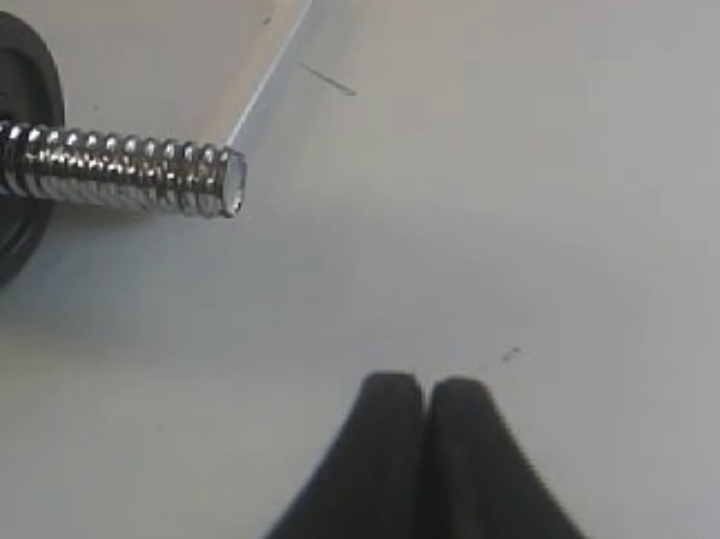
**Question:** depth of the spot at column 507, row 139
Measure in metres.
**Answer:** The camera is separated from the spot at column 507, row 139 by 0.476 metres.

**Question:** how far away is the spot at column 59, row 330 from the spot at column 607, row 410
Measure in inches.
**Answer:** As the crow flies, the spot at column 607, row 410 to the spot at column 59, row 330 is 7.5 inches.

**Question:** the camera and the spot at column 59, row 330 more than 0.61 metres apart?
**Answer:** no

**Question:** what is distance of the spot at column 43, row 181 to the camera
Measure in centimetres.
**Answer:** From where the picture was taken, the spot at column 43, row 181 is about 37.8 centimetres away.

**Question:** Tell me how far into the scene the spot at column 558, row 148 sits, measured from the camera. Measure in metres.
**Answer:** The spot at column 558, row 148 is at a depth of 0.470 metres.

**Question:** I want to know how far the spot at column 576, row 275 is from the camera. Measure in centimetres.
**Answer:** Along the camera's viewing axis, the spot at column 576, row 275 is 40.6 centimetres out.

